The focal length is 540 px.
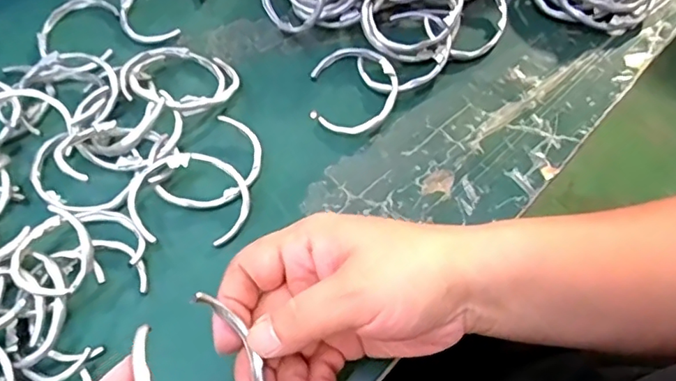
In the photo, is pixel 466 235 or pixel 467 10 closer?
pixel 466 235

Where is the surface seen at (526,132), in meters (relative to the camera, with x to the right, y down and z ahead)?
(0.119, -0.036, 0.343)

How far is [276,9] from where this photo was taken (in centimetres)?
39.4

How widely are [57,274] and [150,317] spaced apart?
0.053 meters

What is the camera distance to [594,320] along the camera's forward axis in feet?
0.845

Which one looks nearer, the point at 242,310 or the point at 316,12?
the point at 242,310

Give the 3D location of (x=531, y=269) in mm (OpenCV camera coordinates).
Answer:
(86, 35, 242)

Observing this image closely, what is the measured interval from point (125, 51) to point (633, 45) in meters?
0.353

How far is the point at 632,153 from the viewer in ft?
3.789

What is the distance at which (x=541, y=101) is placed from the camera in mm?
354

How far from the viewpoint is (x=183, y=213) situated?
0.323 m

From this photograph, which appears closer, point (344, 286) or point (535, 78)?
point (344, 286)

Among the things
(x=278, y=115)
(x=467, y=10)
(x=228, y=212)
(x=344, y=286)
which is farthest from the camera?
(x=467, y=10)

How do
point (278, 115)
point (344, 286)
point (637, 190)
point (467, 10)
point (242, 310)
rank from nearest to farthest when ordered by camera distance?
point (344, 286), point (242, 310), point (278, 115), point (467, 10), point (637, 190)

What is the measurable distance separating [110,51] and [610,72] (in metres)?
0.341

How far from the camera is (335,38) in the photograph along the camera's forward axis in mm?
383

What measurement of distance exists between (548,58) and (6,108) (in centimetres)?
35.3

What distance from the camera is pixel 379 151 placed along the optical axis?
0.342m

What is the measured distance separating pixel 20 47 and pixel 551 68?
37.1cm

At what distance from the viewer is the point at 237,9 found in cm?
39.7

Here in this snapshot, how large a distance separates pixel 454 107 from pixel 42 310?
267 millimetres

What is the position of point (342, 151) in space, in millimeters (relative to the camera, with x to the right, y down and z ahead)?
(3, -24, 342)

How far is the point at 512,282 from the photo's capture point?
241 mm
